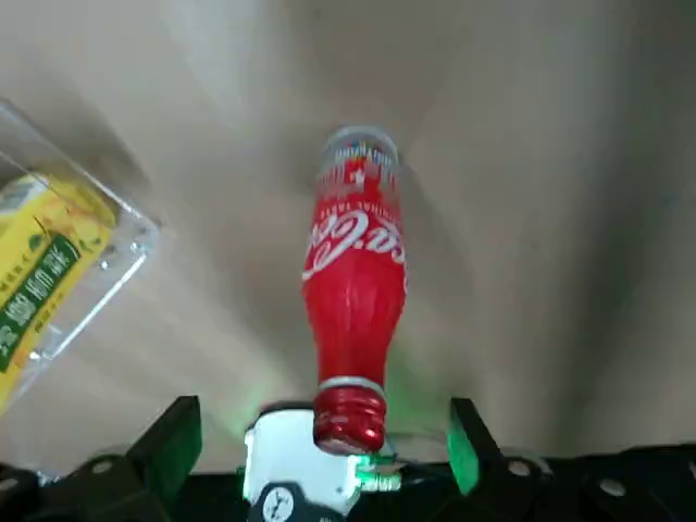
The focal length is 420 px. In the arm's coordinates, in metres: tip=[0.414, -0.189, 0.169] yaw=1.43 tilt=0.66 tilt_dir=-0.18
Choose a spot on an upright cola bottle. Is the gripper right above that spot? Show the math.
Upright cola bottle: at (355, 311)
Where the gripper would land: (330, 370)
Offset right in the image: about 0.008 m
Offset up in the image: about 0.004 m
Image right, in the arm's axes = (cos(yaw), sin(yaw)) = (cos(1.43), sin(1.43)) = (0.140, 0.990)
Image up, in the arm's axes = (-sin(yaw), cos(yaw)) = (-0.990, 0.140)
Move = offset right * image right + offset up * image up = 0.008 * (0.140, 0.990) + 0.004 * (-0.990, 0.140) = (-0.003, 0.008) m
Target = tip + move = (0.414, -0.189) + (-0.003, 0.008) = (0.411, -0.181) m
Distance to move = sqrt((-0.003)^2 + 0.008^2) = 0.009 m
Lined up (within 0.02 m)? 0.009 < 0.02, so yes
